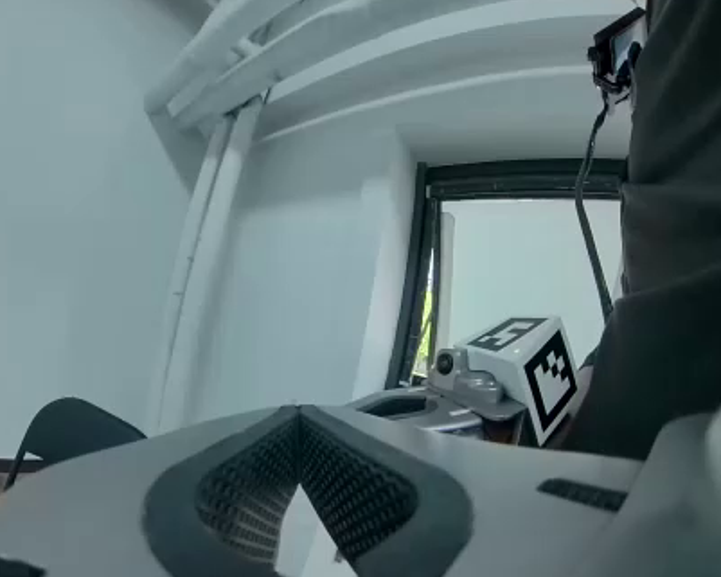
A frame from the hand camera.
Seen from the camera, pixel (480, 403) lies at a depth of 19.1cm.
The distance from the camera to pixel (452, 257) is 119.9cm.
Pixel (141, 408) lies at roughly 116.0cm from the camera.
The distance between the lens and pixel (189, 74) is 82.5cm.
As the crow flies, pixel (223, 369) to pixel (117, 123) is 138.7cm.
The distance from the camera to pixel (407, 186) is 106.2cm.
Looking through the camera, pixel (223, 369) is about 111.2cm away.
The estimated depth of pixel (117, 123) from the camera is 87.6cm.
